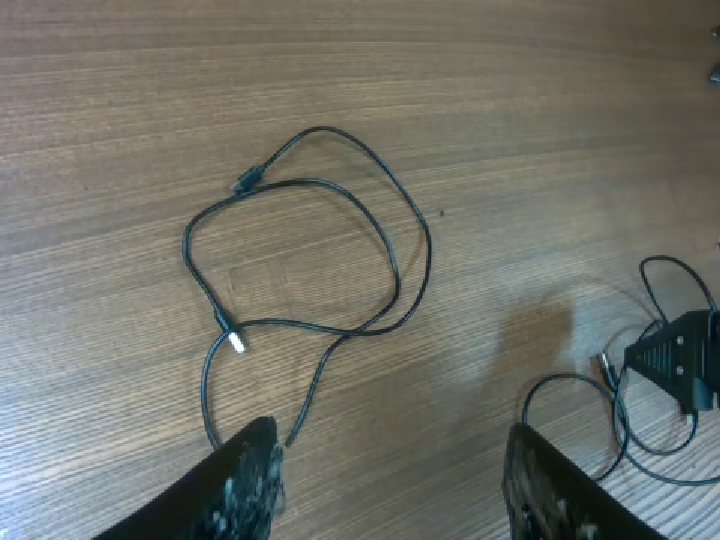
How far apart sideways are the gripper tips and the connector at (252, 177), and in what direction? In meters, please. Best guess: 0.107 meters left.
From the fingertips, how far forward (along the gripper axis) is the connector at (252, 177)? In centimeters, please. Something like 28.2 centimeters.
